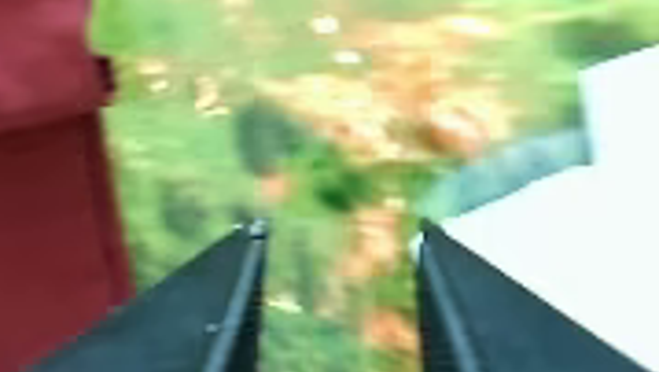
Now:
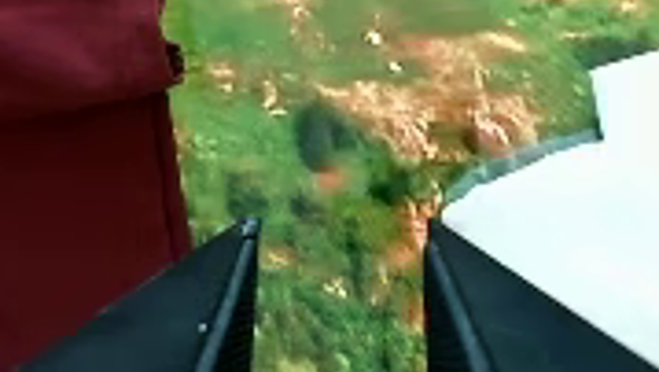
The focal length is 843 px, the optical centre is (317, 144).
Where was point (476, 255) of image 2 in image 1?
on the gripper
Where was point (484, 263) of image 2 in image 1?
on the gripper
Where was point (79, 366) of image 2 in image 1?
on the gripper
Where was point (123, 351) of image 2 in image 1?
on the gripper
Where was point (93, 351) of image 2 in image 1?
on the gripper
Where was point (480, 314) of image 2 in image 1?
on the gripper
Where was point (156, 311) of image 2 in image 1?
on the gripper
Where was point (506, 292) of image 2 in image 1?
on the gripper
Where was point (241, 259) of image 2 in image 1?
on the gripper
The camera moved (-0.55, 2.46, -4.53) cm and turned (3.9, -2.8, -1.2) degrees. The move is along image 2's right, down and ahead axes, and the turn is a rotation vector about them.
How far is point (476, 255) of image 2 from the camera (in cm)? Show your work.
In image 1: it moves with the camera, so can't triangulate
Depth by eye ≈ 14.6 cm
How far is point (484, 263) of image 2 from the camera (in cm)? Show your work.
In image 1: it moves with the camera, so can't triangulate
Depth by eye ≈ 14.2 cm
